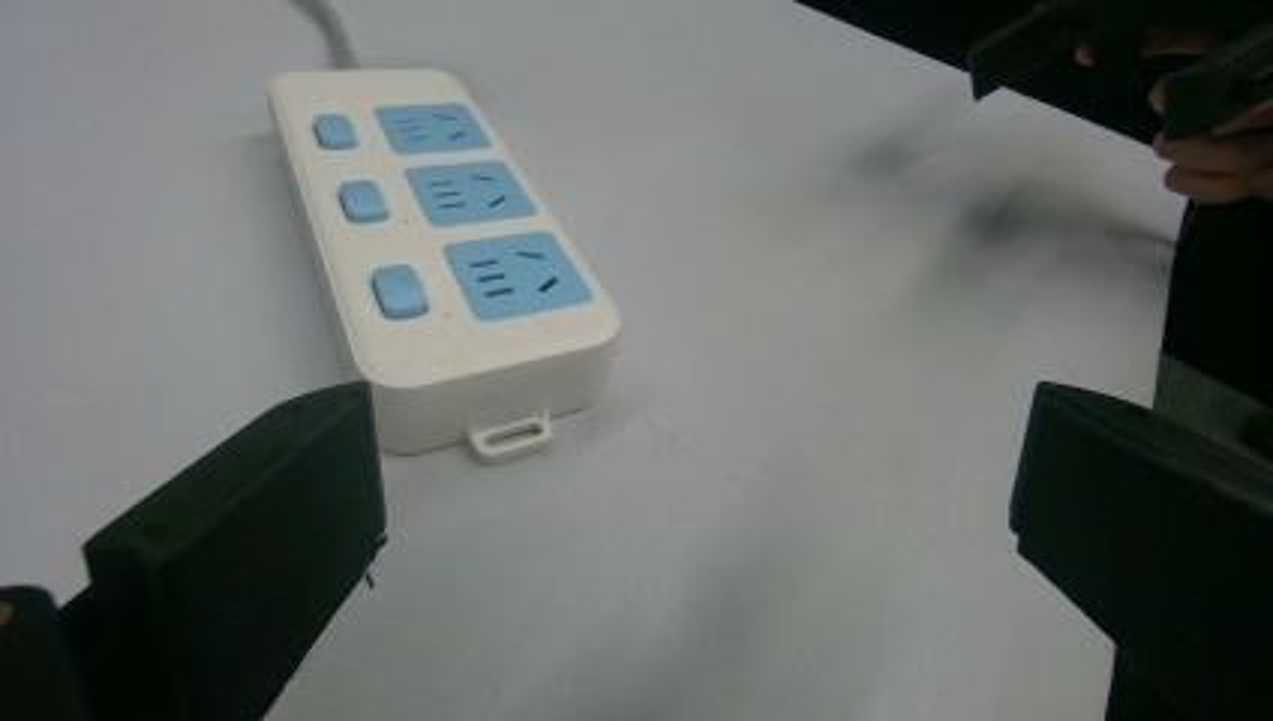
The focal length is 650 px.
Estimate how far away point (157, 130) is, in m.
0.247
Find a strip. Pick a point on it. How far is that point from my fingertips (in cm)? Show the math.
Where the fingertips would meet: at (692, 404), depth: about 11.4 cm
Strip: at (442, 250), depth: about 18.6 cm
Forward = object depth - fingertip depth = 18.6 - 11.4 = 7.2 cm
Right of the fingertips: about -6.5 cm
Down from the fingertips: about -3.9 cm
Distance = sqrt(forward^2 + right^2 + down^2) = sqrt(7.2^2 + (-6.5)^2 + (-3.9)^2) = 10.5 cm
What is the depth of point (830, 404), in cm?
21.9
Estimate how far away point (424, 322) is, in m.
0.165
